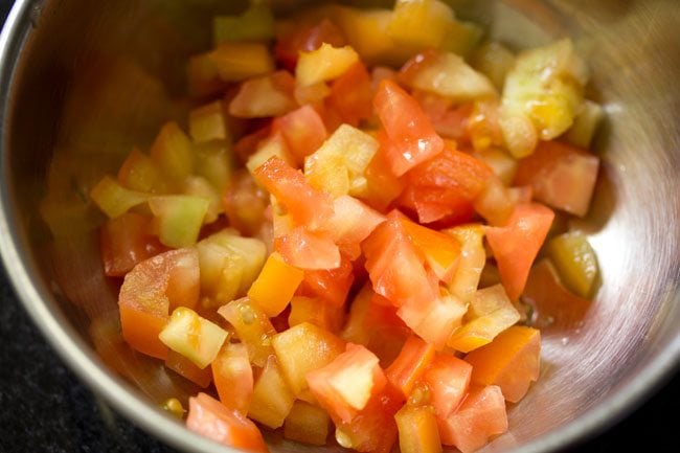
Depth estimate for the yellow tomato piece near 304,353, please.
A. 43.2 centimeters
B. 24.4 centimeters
B
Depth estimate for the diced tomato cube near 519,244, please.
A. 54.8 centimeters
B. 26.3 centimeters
B
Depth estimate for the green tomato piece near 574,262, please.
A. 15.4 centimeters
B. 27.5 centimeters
B
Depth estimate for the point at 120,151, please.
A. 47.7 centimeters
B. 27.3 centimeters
B
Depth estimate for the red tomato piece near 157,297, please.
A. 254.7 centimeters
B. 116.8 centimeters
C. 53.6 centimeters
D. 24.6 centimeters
D
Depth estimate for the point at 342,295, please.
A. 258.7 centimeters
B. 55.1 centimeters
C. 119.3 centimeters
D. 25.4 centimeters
D
